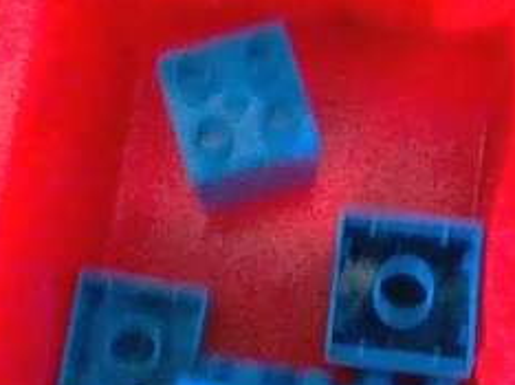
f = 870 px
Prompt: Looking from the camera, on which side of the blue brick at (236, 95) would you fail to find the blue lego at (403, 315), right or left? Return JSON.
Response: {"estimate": "left"}

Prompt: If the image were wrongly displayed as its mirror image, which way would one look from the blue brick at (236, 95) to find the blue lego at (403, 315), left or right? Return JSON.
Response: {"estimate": "left"}

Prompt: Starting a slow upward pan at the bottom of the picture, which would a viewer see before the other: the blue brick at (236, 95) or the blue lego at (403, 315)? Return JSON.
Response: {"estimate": "the blue lego"}

